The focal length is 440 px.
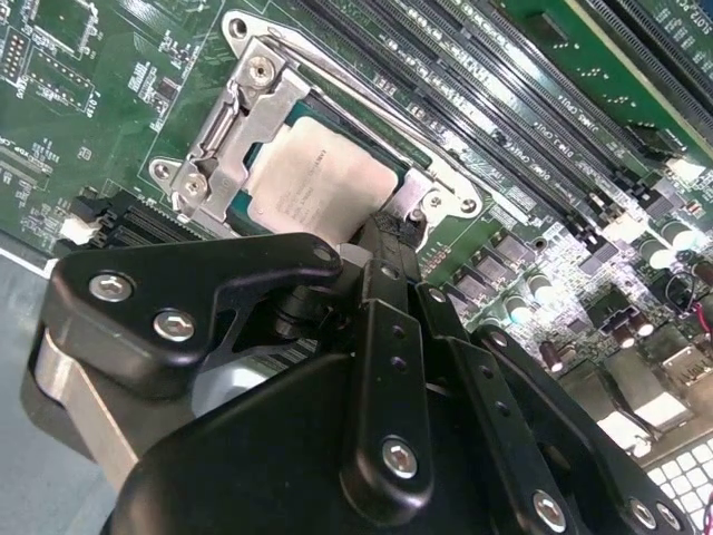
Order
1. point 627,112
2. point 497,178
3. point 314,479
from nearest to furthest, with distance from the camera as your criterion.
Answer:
point 314,479, point 627,112, point 497,178

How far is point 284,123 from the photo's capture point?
13.9 cm

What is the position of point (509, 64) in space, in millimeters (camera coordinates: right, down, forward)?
(47, -60, 132)

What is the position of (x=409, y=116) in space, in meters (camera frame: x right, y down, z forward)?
(0.018, -0.048, 0.142)

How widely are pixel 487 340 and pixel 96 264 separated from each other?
0.297ft

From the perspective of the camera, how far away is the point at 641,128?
0.125 meters

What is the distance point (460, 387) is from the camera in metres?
0.088

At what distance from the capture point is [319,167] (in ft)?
0.474

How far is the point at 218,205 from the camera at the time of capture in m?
0.156

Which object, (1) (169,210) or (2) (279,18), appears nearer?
(2) (279,18)

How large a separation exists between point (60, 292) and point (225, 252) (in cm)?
3.3

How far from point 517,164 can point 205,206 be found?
0.354 ft

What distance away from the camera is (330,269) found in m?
0.109

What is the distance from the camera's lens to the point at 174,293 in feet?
0.245

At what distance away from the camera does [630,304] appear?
0.535 feet

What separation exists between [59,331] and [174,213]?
0.347 ft

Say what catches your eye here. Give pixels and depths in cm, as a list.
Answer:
- silver cpu cover [223,134]: 14.3 cm

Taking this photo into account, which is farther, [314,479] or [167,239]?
[167,239]
